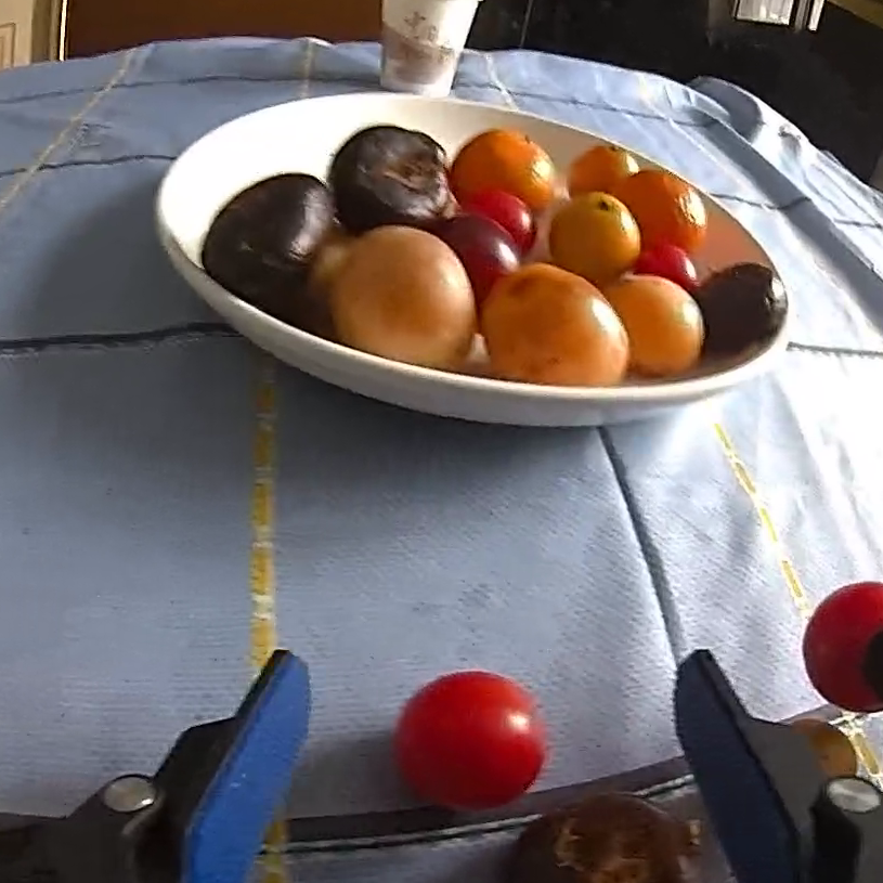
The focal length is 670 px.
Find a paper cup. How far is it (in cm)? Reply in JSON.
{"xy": [425, 35], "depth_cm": 38.7}
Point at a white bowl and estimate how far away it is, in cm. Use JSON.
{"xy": [241, 325], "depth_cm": 17.2}
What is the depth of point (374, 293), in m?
0.169
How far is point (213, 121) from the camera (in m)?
0.344
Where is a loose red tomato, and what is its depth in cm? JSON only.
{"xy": [470, 739], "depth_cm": 12.1}
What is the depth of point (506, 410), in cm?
17.6
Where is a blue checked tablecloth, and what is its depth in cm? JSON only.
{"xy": [13, 542], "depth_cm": 15.0}
